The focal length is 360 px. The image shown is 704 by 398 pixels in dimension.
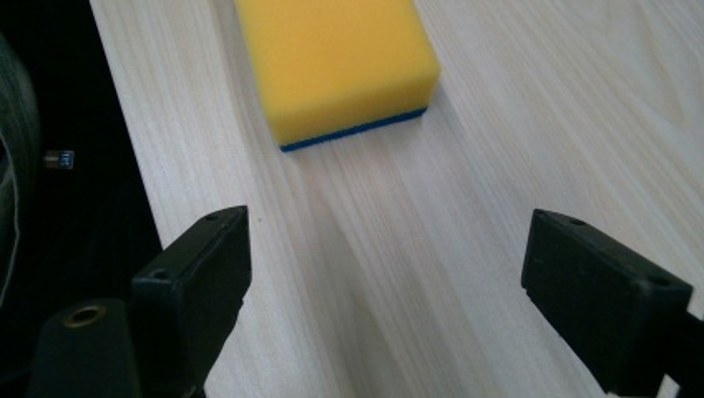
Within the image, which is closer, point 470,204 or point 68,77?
point 470,204

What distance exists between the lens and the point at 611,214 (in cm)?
15.8

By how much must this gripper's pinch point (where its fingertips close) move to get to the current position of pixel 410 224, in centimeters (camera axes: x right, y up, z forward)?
(1.7, -0.5, 4.5)

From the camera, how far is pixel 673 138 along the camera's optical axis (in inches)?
6.55

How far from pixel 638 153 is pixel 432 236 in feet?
0.342

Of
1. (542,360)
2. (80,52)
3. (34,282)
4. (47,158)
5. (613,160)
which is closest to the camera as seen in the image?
(542,360)

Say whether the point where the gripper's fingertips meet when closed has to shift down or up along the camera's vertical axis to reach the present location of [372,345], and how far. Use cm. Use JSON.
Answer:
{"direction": "down", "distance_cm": 5.3}

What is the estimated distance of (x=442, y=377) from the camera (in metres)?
0.142

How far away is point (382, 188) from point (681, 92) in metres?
0.152

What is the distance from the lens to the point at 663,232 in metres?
0.155

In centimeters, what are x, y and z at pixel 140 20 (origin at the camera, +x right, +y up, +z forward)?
(-10.8, 9.1, 18.4)

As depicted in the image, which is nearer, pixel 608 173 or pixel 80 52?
pixel 608 173

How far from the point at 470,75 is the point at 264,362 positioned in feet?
0.523

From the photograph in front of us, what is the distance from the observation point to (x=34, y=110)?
0.256m

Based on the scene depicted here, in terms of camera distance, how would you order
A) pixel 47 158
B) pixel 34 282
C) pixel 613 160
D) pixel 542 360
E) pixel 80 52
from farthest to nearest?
pixel 80 52
pixel 47 158
pixel 34 282
pixel 613 160
pixel 542 360

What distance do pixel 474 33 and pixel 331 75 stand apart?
3.57 inches

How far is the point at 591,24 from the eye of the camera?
18.2 centimetres

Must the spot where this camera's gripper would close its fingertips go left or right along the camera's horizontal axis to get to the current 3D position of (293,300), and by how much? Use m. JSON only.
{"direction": "left", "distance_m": 0.033}

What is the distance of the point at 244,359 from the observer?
0.144 meters

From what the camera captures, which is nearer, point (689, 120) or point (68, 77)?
point (689, 120)

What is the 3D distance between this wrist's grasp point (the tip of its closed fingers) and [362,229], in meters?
0.045

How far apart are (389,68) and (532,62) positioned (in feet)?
0.284

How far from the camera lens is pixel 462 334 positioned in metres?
0.146

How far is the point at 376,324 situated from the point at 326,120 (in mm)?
85

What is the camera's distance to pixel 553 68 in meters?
0.176

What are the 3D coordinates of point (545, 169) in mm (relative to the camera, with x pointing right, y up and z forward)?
(88, 13, 163)

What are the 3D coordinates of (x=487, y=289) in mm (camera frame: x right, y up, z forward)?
(57, -38, 150)
